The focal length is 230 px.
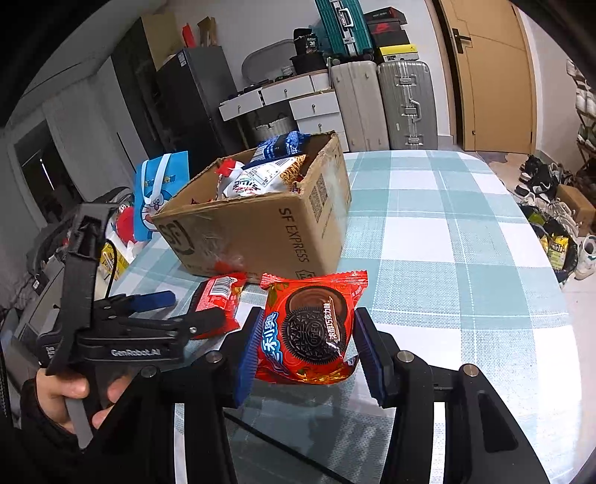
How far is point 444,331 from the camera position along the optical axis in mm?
162

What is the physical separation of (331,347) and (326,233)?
0.401ft

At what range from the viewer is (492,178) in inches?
12.08

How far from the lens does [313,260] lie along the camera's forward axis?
197 mm

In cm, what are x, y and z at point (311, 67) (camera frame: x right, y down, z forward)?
(1.6, -145.4, 129.8)

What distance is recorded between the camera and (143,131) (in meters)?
2.085

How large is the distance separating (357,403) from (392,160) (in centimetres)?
45.1

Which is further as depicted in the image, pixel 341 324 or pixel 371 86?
pixel 371 86

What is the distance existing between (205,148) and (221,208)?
2.361 metres

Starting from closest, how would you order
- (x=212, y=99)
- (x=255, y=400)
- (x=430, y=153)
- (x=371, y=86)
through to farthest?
(x=255, y=400), (x=430, y=153), (x=371, y=86), (x=212, y=99)

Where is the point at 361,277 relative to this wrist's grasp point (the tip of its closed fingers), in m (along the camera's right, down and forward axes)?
(0.029, -0.025, 0.002)

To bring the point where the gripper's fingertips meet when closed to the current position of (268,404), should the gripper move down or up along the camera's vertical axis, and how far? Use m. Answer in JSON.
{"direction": "down", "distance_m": 0.083}

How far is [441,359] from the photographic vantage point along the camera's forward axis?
0.145m

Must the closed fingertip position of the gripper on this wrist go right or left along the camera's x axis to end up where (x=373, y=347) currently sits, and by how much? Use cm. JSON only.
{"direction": "right", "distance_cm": 2.4}

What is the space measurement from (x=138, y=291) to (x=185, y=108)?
2.306 meters

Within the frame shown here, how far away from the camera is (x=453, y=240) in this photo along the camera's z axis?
0.232 m

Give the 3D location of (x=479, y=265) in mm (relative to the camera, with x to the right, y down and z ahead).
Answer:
(183, 9, 195)

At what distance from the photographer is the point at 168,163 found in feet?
1.779

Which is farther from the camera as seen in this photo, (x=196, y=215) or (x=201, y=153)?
(x=201, y=153)

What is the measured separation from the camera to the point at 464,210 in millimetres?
264

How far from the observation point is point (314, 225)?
17.5cm

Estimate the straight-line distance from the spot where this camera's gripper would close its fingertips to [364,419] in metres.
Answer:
0.088

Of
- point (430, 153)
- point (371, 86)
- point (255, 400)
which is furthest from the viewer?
point (371, 86)

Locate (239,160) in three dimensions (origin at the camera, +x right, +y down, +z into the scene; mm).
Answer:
(-112, -157, 334)

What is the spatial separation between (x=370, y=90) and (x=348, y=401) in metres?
1.753

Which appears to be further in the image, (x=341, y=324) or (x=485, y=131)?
(x=485, y=131)

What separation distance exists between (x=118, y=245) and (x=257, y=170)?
0.663 metres
